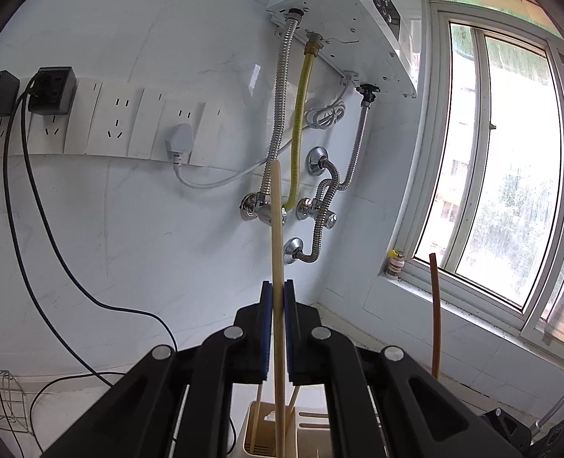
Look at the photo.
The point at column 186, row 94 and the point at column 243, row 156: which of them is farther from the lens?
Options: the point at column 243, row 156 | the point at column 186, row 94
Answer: the point at column 243, row 156
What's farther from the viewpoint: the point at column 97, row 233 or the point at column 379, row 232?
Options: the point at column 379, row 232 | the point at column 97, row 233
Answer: the point at column 379, row 232
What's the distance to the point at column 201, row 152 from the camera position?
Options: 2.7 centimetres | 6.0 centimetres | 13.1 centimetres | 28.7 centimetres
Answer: 28.7 centimetres
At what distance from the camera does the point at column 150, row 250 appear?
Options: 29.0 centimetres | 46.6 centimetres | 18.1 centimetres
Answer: 29.0 centimetres
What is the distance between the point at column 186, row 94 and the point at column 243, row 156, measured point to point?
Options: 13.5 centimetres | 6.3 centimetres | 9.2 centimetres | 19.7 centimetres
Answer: 13.5 centimetres
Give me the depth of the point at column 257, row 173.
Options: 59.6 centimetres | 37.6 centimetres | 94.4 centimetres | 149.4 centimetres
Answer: 37.6 centimetres
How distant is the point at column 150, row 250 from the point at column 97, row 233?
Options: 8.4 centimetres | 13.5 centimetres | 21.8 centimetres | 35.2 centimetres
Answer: 8.4 centimetres
